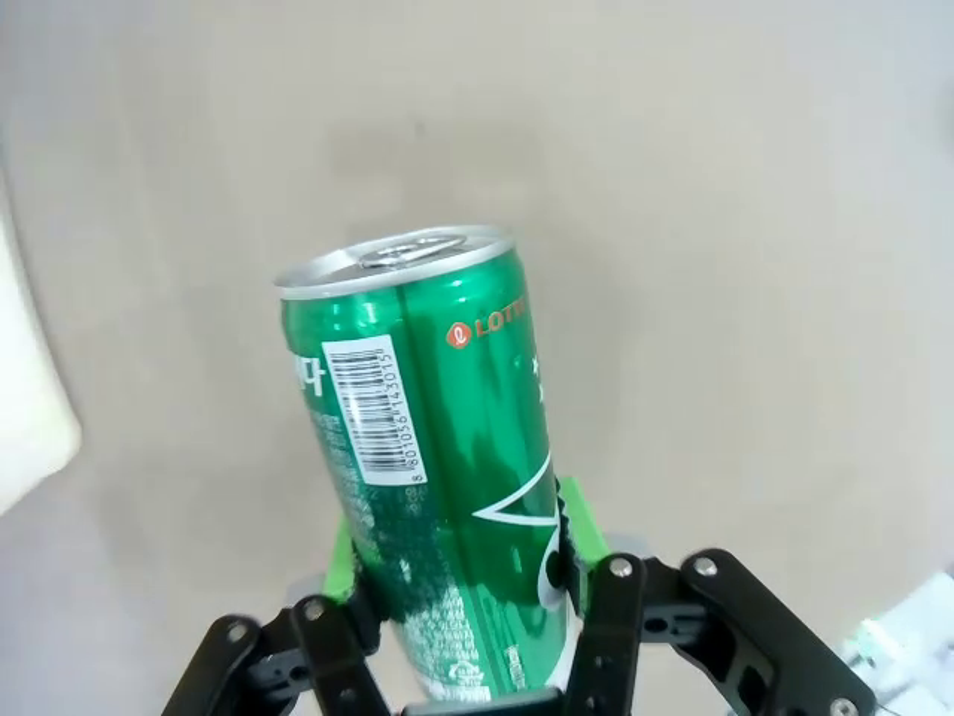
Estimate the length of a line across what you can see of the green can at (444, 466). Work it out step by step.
Physical size ≈ 4.9 cm
Edge pixels: (336, 488), (549, 446)
Size in the image = sqrt((549 - 336)^2 + (488 - 446)^2) = 217 px
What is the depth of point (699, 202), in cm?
22.3
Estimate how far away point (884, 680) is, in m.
0.461
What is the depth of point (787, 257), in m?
0.239
